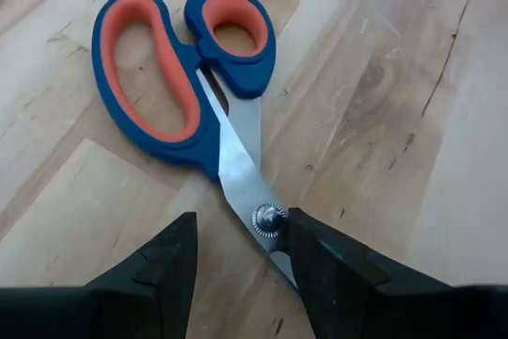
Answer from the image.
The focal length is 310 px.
What's the spacing between the jaw tips and the pivot screw located at <267, 218>? I need it in centimeters.

2.6

